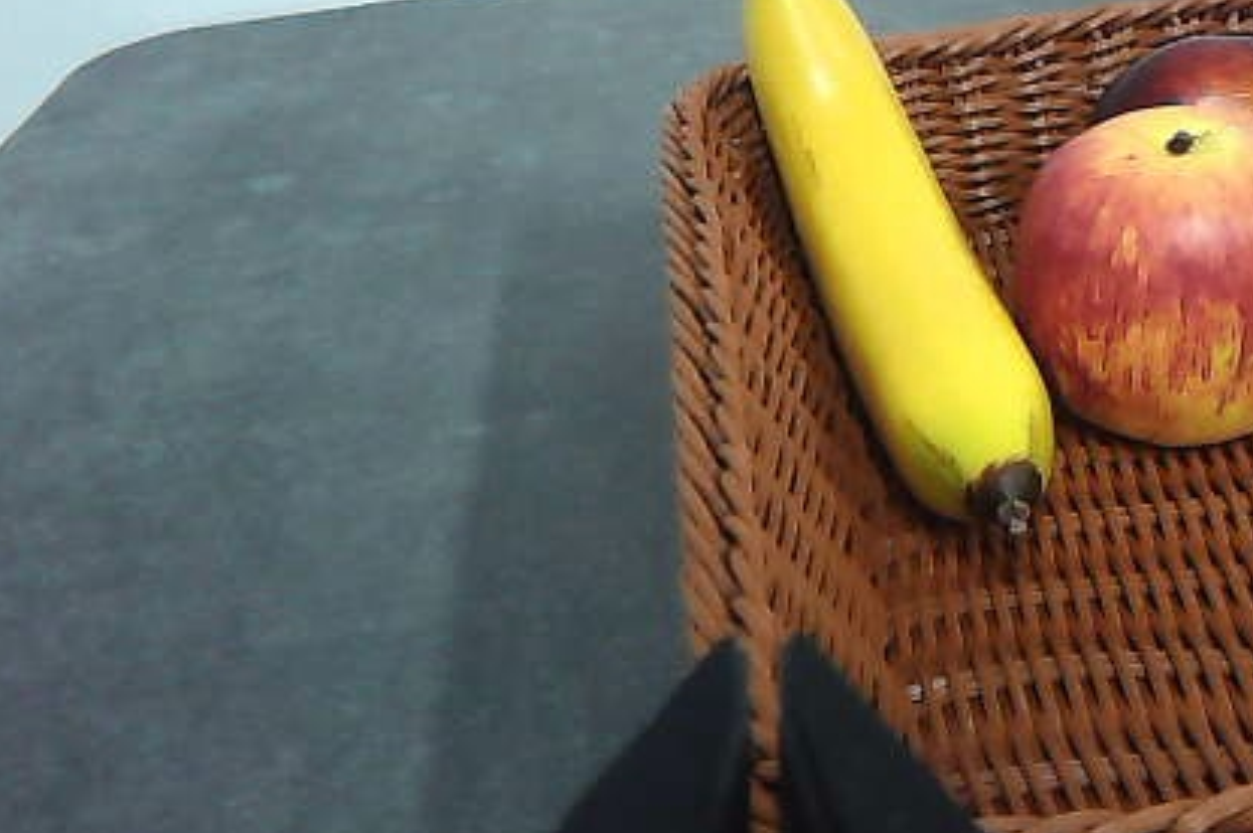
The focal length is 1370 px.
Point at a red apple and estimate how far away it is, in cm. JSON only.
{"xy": [1176, 227], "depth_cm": 28.2}
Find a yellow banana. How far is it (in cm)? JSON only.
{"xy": [928, 333], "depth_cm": 29.3}
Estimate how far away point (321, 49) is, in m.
0.669
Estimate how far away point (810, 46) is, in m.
0.357
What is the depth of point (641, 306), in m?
0.419
